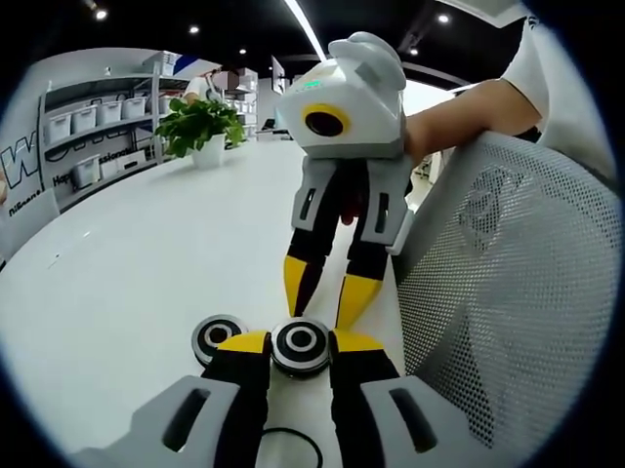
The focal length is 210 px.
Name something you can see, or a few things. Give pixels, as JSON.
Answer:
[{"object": "mesh chair", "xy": [507, 292]}]

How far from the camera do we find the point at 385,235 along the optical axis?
0.417ft

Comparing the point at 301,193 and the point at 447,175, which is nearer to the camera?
the point at 301,193

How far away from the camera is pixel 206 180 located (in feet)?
1.741

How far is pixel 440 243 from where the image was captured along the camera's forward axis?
17.9cm

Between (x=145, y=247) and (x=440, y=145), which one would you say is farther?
(x=145, y=247)

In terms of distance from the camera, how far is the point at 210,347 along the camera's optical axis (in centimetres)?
11.0

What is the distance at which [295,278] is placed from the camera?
154 millimetres

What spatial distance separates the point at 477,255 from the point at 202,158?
83.0 centimetres

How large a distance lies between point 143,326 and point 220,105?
2.629ft

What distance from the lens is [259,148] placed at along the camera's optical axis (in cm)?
121.5

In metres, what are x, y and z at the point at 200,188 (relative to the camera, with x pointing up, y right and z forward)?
(0.124, -0.272, 0.464)

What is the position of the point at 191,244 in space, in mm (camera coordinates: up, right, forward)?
(-9, -156, 246)

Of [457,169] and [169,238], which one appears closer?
[457,169]

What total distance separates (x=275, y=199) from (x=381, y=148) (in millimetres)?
293

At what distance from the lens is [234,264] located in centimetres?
21.5

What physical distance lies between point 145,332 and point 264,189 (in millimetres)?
375

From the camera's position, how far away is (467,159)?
0.165m
